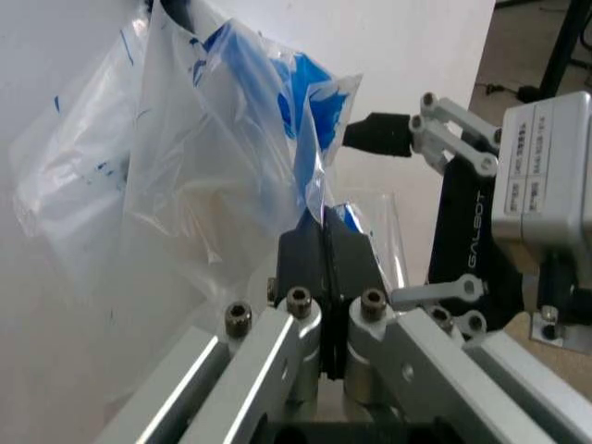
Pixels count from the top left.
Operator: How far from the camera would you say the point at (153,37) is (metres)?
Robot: The z-distance from the camera to the point at (153,37) is 0.237 metres.
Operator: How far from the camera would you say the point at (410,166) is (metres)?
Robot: The z-distance from the camera to the point at (410,166) is 0.549 metres.
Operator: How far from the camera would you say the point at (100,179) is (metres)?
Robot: The z-distance from the camera to the point at (100,179) is 0.237 metres.
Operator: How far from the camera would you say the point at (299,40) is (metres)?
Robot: The z-distance from the camera to the point at (299,40) is 0.343 metres.
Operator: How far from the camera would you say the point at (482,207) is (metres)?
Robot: The z-distance from the camera to the point at (482,207) is 0.176 metres.
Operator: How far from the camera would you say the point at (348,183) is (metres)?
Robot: The z-distance from the camera to the point at (348,183) is 0.476 metres.
